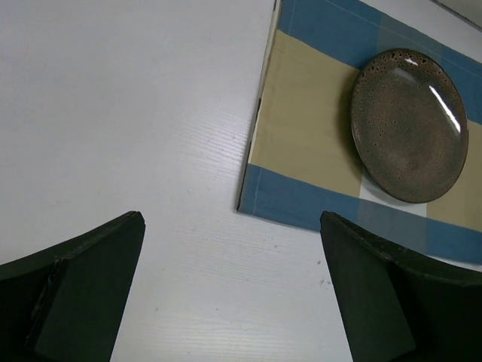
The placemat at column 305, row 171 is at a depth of 402 mm.
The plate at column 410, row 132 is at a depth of 466 mm.
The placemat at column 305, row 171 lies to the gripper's right.
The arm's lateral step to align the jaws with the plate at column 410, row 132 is 274 mm to the right.
